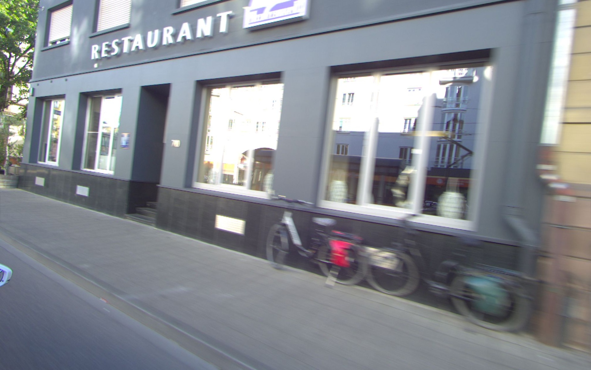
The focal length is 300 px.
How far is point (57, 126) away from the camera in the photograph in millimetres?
12391

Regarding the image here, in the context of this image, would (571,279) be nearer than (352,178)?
Yes

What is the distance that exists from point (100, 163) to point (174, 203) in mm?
4202

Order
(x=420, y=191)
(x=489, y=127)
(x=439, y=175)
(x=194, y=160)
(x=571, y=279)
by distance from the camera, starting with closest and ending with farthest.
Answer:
1. (x=571, y=279)
2. (x=489, y=127)
3. (x=420, y=191)
4. (x=194, y=160)
5. (x=439, y=175)

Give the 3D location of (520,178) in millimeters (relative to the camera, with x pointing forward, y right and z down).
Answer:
(3538, 2603, -172)

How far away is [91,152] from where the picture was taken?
9945 millimetres

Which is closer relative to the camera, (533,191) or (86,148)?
(533,191)

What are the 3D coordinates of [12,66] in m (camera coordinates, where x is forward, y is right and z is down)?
(20.49, -19.19, -8.25)

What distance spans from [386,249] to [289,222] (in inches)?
60.6

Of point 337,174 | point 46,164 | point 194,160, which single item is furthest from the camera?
point 46,164

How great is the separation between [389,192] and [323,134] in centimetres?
1182

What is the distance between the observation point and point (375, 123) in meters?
4.95

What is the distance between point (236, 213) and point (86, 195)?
5.87 meters

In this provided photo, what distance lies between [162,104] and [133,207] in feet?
9.34

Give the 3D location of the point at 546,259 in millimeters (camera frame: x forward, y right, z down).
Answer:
(3487, 2869, 727)

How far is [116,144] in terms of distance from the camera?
8.48m

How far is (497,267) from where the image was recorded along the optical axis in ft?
11.5

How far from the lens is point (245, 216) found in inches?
228

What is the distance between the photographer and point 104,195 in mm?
8442

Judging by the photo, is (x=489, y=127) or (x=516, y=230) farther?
(x=489, y=127)

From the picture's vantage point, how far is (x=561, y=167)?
3511 mm

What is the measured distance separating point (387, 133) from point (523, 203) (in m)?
7.03

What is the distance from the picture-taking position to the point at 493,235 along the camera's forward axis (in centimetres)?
383
